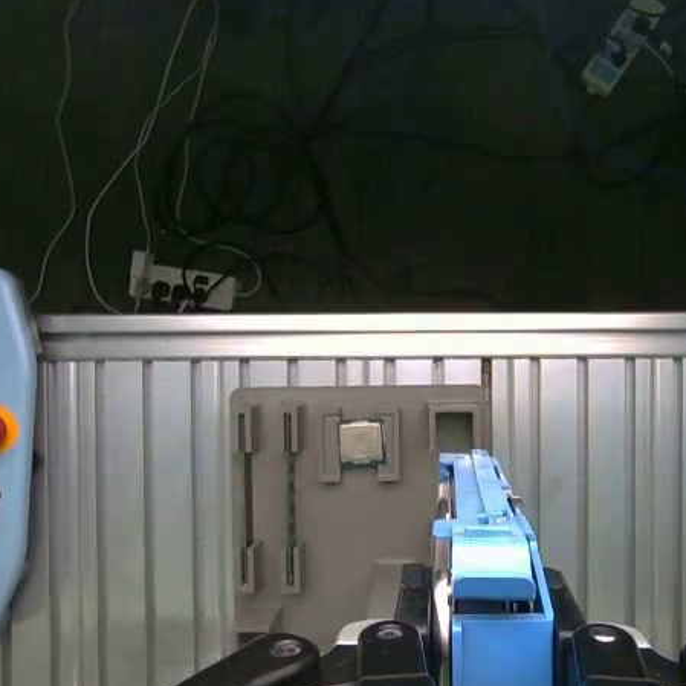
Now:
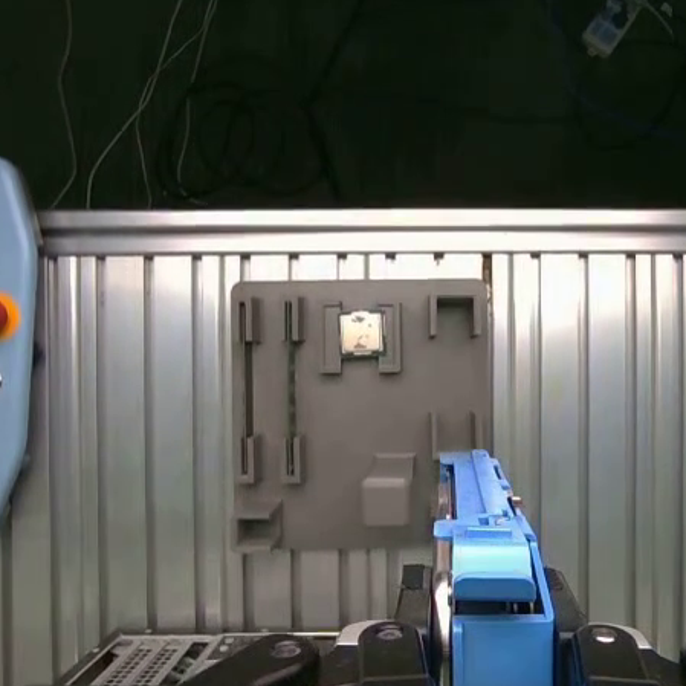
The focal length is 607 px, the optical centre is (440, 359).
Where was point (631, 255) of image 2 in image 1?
[631, 360]
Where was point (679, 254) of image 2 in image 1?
[678, 358]
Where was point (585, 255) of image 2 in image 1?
[585, 360]
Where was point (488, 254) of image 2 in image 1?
[487, 358]
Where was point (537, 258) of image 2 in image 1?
[536, 363]
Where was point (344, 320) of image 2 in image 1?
[343, 428]
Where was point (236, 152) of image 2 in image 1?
[235, 190]
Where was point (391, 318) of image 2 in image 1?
[391, 426]
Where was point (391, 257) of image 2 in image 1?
[391, 362]
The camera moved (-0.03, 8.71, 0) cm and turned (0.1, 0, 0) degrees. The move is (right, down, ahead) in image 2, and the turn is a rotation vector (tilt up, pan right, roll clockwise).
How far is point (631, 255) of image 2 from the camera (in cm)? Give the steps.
In image 1: (631, 360)
Lens distortion: small
Corrected for the turn = (631, 360) rotated by (-0.1, 0, 0) degrees = (631, 361)
Disparity in y = 361 - 255 = 106 px
Pixels from centre = 361 - 359 = 2 px
Depth = (focal length * move down - pixels from centre * move ahead) / disparity = (607 * 8.71 - 2 * 0) / 106 = (5286.97 - 0) / 106 = 5286.97 / 106 = 49.9 cm
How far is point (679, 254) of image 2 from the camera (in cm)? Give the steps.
In image 1: (678, 358)
Lens distortion: small
Corrected for the turn = (678, 358) rotated by (-0.1, 0, 0) degrees = (678, 359)
Disparity in y = 359 - 254 = 105 px
Pixels from centre = 359 - 359 = 0 px
Depth = (focal length * move down - pixels from centre * move ahead) / disparity = (607 * 8.71 - 0 * 0) / 105 = (5286.97 - 0) / 105 = 5286.97 / 105 = 50.4 cm
